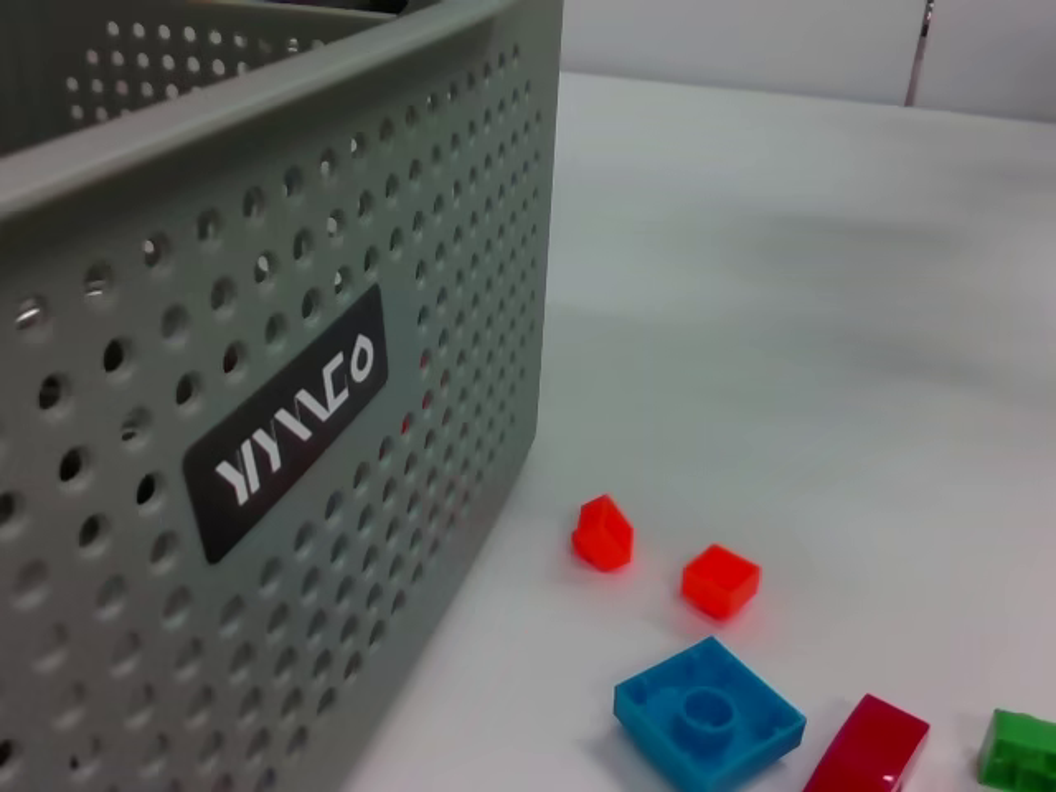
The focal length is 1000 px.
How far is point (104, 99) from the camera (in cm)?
36.9
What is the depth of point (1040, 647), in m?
0.27
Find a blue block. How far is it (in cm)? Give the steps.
Position in the image: (698, 713)
Edges: (649, 758), (758, 678)
Size in pixels = sqrt((758 - 649)**2 + (758 - 678)**2) = 135 px
True size ~ 3.3 cm
Depth = focal length * true size / size in pixels = 1000 * 3.3 / 135 = 24.4 cm
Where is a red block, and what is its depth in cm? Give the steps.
Position in the image: (603, 537)
Edges: (581, 509), (622, 565)
Size in pixels = sqrt((622 - 581)**2 + (565 - 509)**2) = 69 px
True size ~ 2.0 cm
Depth = focal length * true size / size in pixels = 1000 * 2.0 / 69 = 29.0 cm
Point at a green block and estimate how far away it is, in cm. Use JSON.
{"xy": [1017, 758], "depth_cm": 22.6}
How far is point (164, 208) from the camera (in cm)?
12.7
